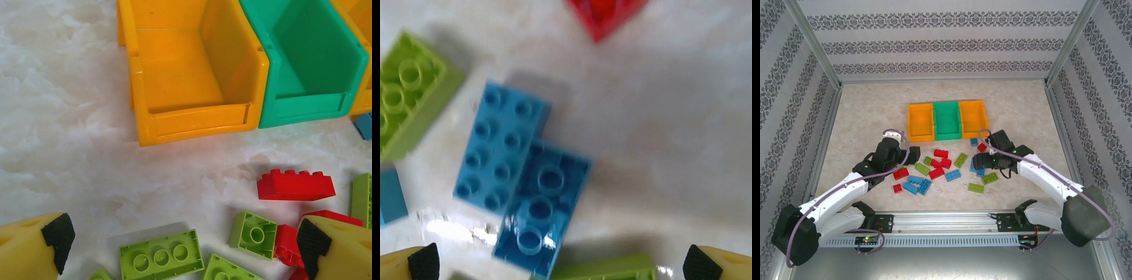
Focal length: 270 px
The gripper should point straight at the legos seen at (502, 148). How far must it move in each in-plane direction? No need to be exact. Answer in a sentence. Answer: The offset is 28 millimetres to the left and 17 millimetres up.
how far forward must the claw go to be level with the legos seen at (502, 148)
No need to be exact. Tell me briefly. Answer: Roughly 55 millimetres ahead of the tips.
